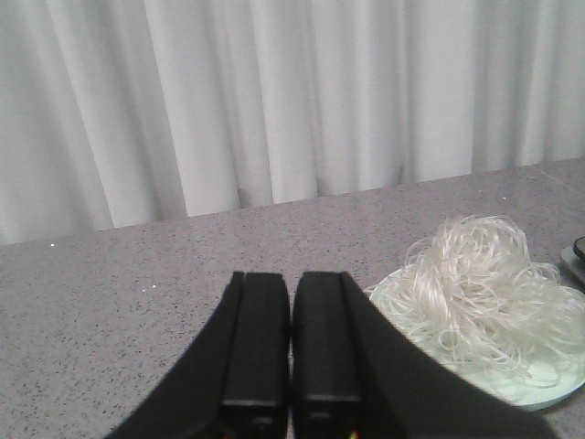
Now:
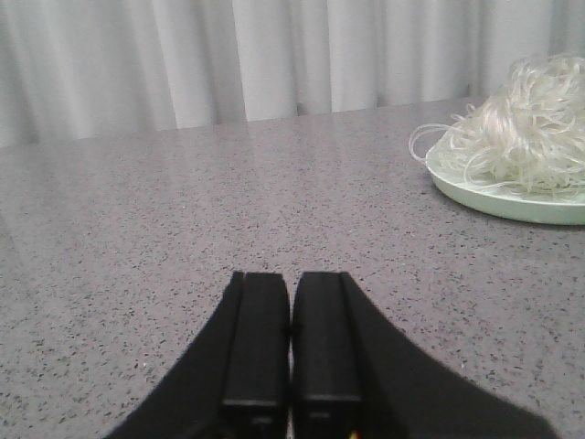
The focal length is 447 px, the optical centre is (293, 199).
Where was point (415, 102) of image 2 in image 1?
[353, 192]
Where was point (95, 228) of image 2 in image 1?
[33, 416]
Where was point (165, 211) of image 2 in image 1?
[108, 385]
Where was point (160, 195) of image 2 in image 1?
[101, 355]
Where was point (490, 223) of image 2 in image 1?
hidden
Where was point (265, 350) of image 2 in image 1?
on the gripper
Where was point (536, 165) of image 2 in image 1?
[466, 349]
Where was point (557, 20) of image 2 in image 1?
[479, 112]
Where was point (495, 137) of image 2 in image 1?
[429, 311]
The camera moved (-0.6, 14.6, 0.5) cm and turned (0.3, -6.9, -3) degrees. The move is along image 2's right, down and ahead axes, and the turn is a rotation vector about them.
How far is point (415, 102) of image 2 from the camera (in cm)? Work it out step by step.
In image 1: (353, 192)
Lens distortion: small
Corrected for the turn = (353, 192) rotated by (-0.3, 6.9, 3) degrees = (409, 199)
Shift in y = 199 - 102 = 97 px
Pixels from centre = 199 - 199 = 0 px
Depth = (focal length · move down - pixels from centre · move ahead) / shift = (447 · 14.6 - 0 · 0.5) / 97 = (6526.2 - 0) / 97 = 6526.2 / 97 = 67.3 cm
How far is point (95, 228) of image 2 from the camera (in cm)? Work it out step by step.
In image 1: (33, 416)
Lens distortion: small
Corrected for the turn = (33, 416) rotated by (-0.3, 6.9, 3) degrees = (90, 394)
Shift in y = 394 - 228 = 166 px
Pixels from centre = 394 - 199 = 195 px
Depth = (focal length · move down - pixels from centre · move ahead) / shift = (447 · 14.6 - 195 · 0.5) / 166 = (6526.2 - 97.5) / 166 = 6428.7 / 166 = 38.7 cm
